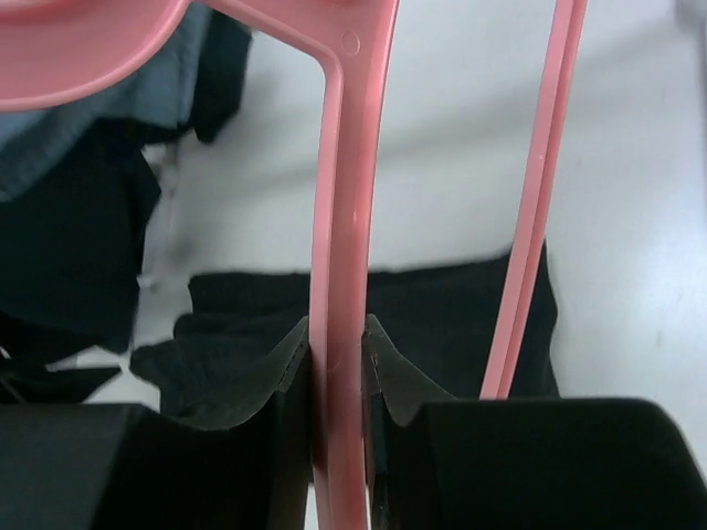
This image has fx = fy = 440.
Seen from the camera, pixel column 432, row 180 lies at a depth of four hundred twenty-eight millimetres.
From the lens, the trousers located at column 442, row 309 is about three hundred sixty-six millimetres away.
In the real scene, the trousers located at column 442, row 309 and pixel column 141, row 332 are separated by five hundred millimetres, point to point.
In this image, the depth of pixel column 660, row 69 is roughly three hundred thirty-four millimetres.
